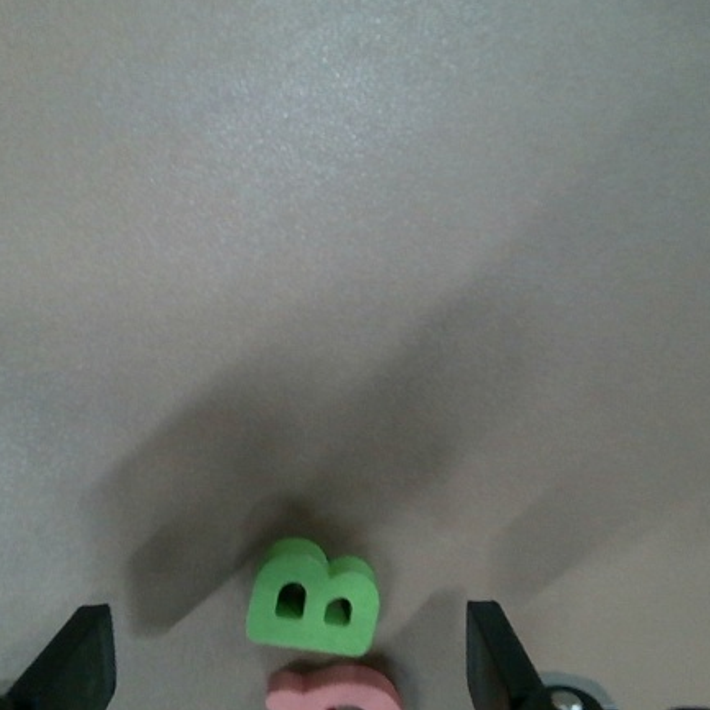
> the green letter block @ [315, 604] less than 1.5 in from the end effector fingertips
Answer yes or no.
Yes
